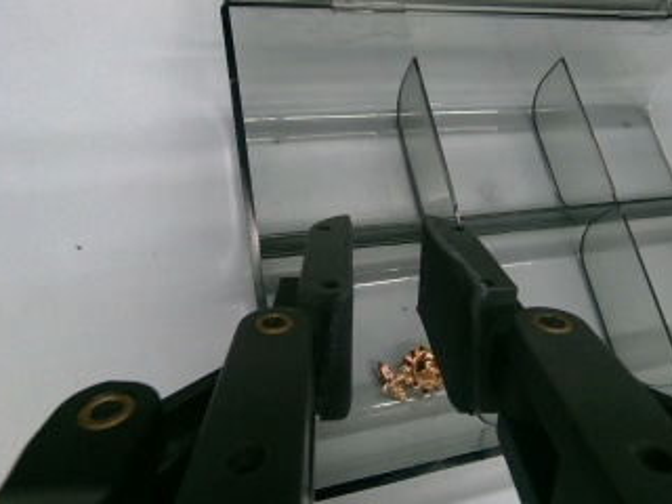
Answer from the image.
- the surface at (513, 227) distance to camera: 15.1 cm
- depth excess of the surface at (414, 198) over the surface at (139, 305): 2.4 cm
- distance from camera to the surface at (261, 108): 16.1 cm
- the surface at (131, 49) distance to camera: 16.4 cm
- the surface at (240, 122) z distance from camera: 11.1 cm
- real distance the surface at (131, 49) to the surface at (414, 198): 11.4 cm
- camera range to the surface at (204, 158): 15.5 cm
